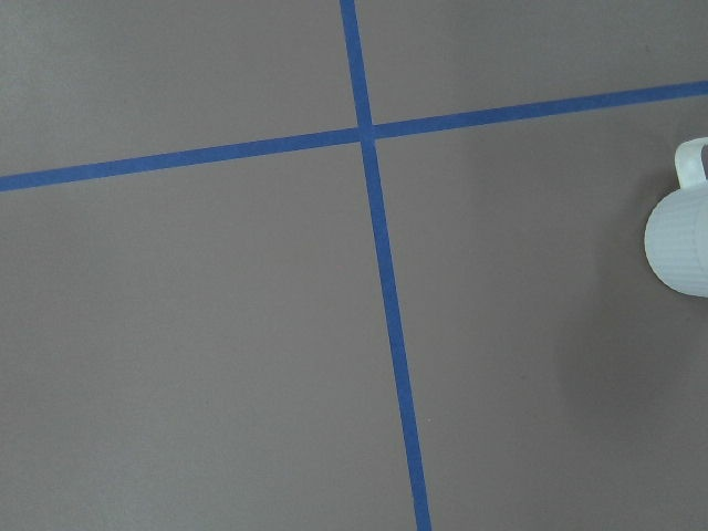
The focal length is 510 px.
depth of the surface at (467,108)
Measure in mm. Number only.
357

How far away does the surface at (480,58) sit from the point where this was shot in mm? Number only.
357

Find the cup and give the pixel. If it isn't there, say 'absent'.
(680,237)

